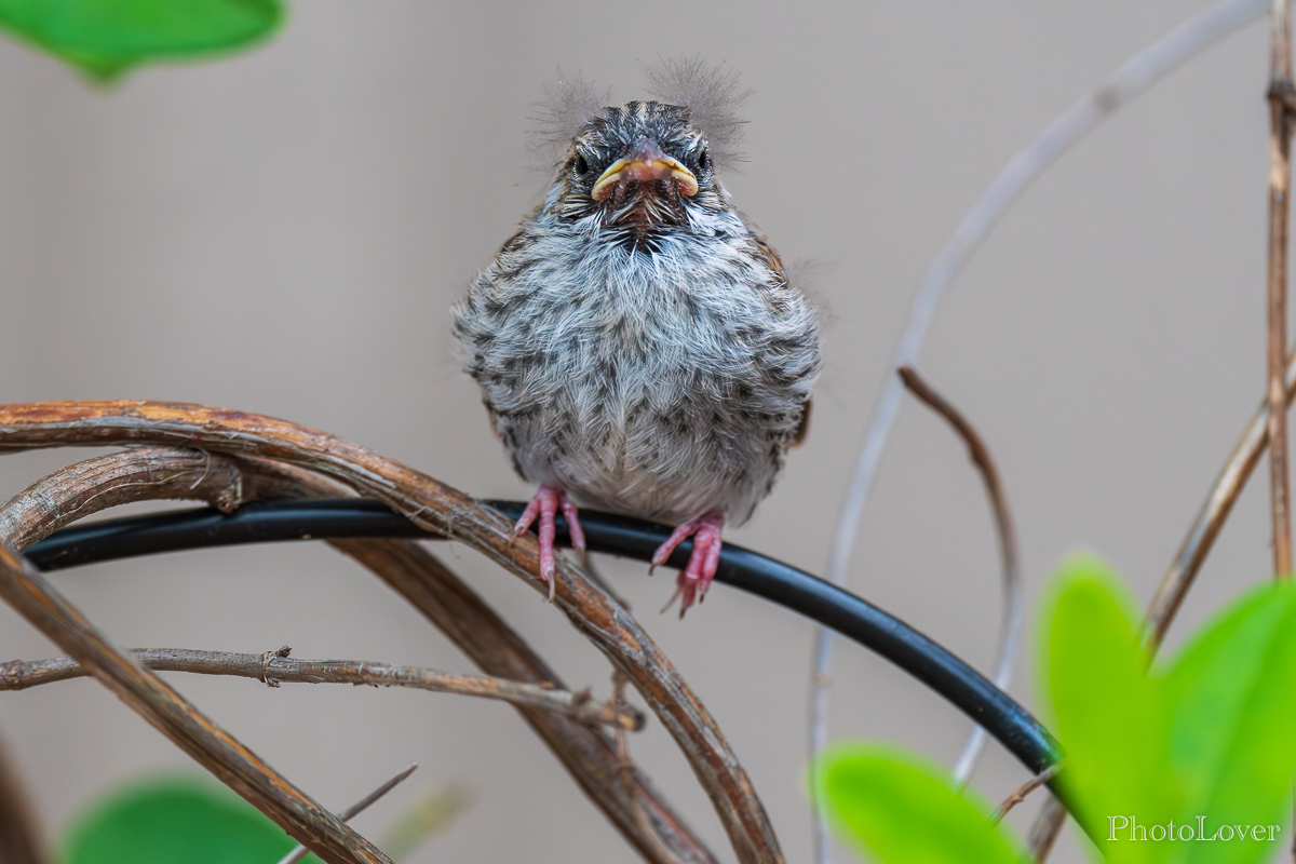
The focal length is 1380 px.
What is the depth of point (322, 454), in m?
0.18
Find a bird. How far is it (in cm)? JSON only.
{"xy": [644, 328], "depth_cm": 20.9}
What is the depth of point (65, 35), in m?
0.15
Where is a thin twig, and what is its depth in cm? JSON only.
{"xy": [1003, 553], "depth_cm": 25.1}
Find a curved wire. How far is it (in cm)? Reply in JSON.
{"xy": [603, 538], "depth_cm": 19.3}
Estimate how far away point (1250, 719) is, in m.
0.11
